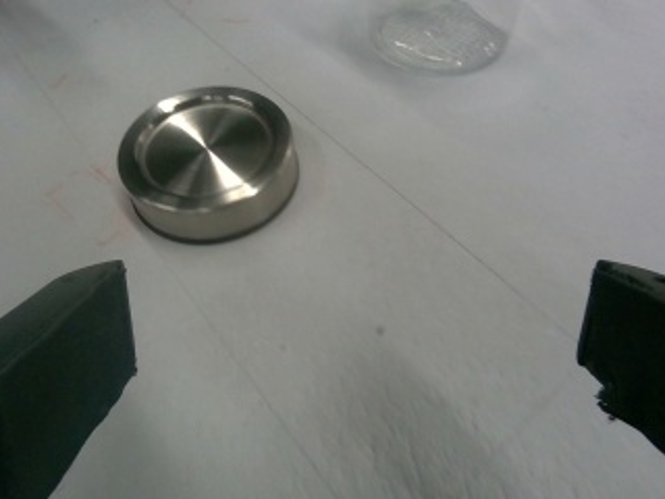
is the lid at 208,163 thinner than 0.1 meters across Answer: Yes
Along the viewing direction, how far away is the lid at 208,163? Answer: Roughly 18.0 centimeters
